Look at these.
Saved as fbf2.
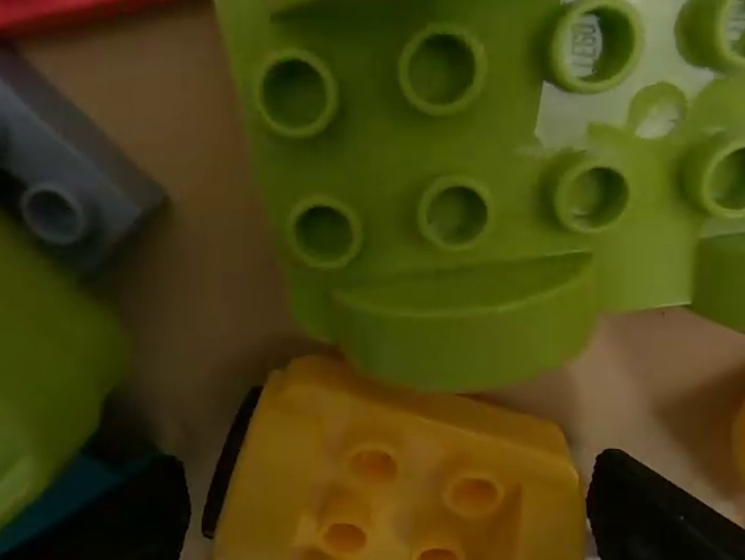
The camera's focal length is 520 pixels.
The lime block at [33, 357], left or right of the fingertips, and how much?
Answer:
45mm left.
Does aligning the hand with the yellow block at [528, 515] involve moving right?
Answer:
Yes.
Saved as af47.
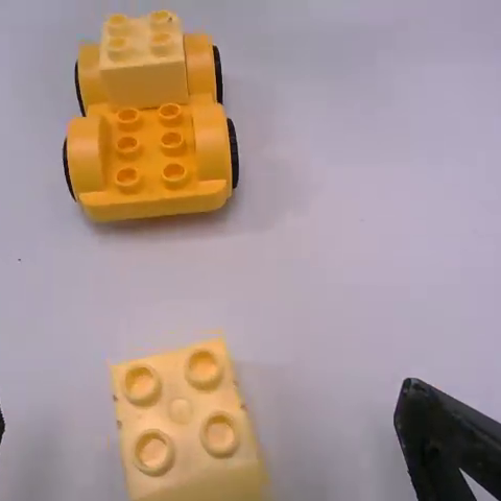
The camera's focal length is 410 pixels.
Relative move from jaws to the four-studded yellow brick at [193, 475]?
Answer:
1mm left; 12mm down; 9mm back.
